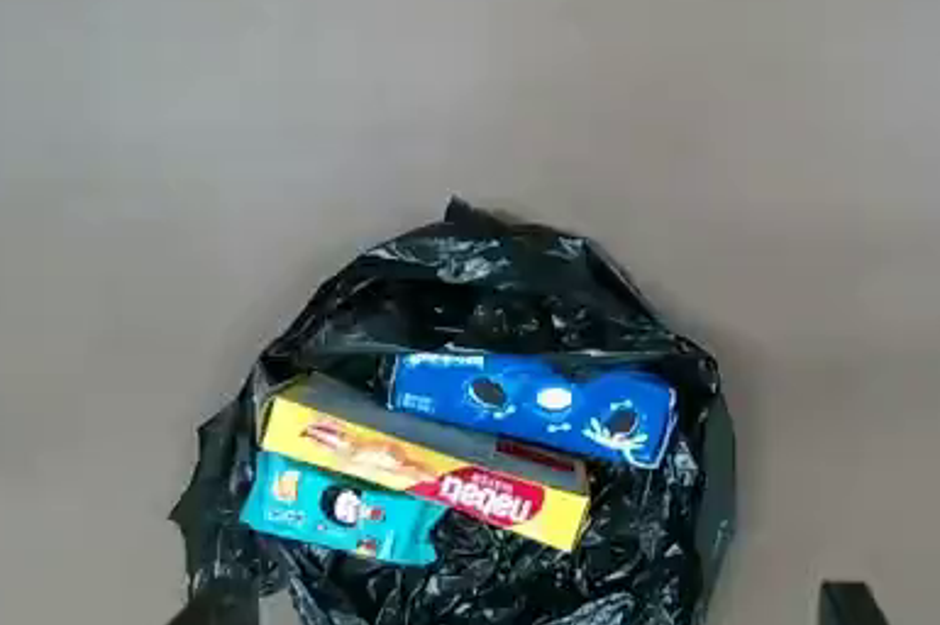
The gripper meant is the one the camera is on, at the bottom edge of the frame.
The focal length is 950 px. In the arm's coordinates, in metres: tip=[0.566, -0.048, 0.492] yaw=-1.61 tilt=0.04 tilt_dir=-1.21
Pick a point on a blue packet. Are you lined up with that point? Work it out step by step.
Blue packet: at (616, 411)
Where the gripper would land: (570, 296)
Error right in the picture ≈ 0.028 m
Error up in the picture ≈ -0.075 m
Picture right, in the arm's axes = (cos(yaw), sin(yaw)) = (cos(-1.61), sin(-1.61)) = (-0.039, -0.999)
Picture up, in the arm's axes = (-sin(yaw), cos(yaw)) = (0.999, -0.039)
Move = error right × picture right + error up × picture up = 0.028 × (-0.039, -0.999) + (-0.075) × (0.999, -0.039) = (-0.076, -0.025) m
Target = tip + move = (0.566, -0.048) + (-0.076, -0.025) = (0.490, -0.073) m
Distance to move = √((-0.076)² + (-0.025)²) = 0.080 m
Lined up (within 0.02 m)? 0.080 ≥ 0.02, so no
